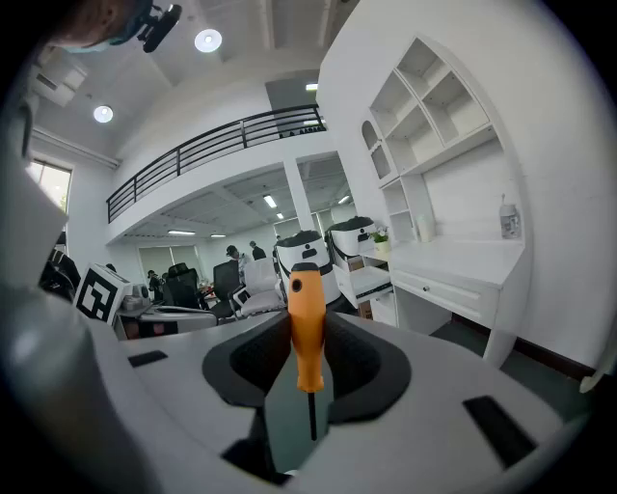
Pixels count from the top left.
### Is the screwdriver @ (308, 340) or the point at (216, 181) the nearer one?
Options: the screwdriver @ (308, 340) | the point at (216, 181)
the screwdriver @ (308, 340)

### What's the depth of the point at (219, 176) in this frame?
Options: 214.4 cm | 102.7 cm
214.4 cm

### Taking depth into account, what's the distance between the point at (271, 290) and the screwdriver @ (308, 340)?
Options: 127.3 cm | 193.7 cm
193.7 cm

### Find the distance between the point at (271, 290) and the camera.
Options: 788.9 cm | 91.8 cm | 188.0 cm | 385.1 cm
188.0 cm

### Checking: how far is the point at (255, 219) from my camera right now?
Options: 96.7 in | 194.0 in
194.0 in

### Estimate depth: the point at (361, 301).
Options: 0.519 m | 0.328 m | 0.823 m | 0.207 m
0.823 m

